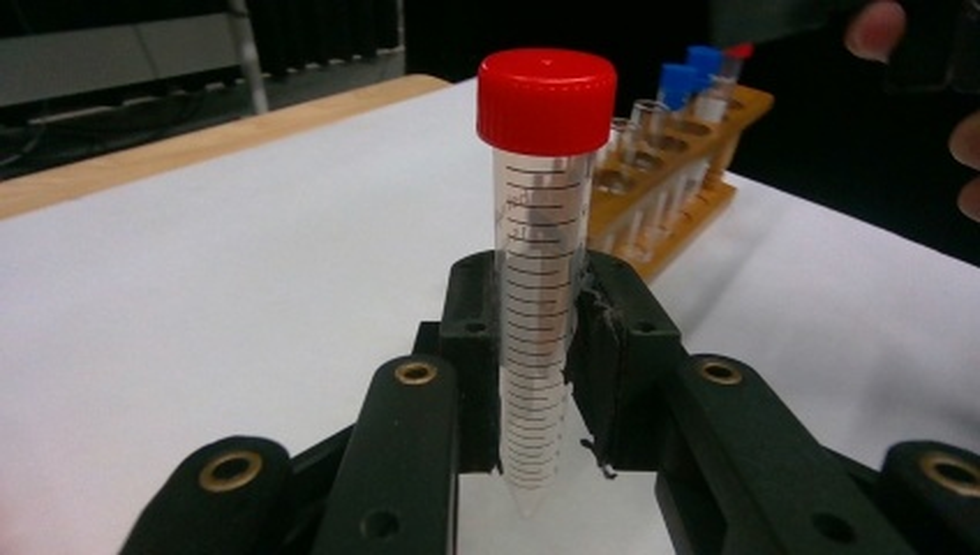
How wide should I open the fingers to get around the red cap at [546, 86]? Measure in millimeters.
18 mm.
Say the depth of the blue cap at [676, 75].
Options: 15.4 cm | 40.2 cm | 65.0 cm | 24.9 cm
24.9 cm
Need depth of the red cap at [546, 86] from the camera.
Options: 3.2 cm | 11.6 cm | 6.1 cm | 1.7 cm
6.1 cm
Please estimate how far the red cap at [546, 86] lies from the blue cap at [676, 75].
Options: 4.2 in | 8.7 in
8.7 in
